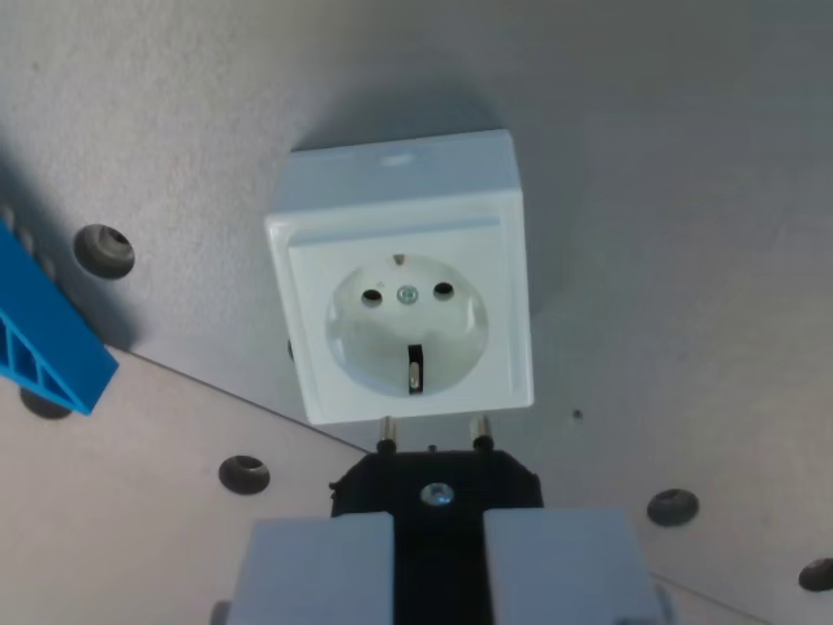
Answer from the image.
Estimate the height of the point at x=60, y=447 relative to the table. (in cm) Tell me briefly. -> Its height is 0.0 cm.
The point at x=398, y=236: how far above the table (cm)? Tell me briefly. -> Its height is 4.9 cm.
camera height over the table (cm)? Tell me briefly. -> The camera is at 21.6 cm.
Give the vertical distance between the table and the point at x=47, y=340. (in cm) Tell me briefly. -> Its height is 2.6 cm.
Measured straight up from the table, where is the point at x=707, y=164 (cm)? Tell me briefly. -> Its height is 0.0 cm.
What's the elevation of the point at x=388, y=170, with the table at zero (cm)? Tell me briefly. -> It's 2.4 cm up.
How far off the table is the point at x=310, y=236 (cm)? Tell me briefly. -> Its height is 4.7 cm.
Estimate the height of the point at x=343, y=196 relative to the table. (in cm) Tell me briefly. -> It's 3.9 cm up.
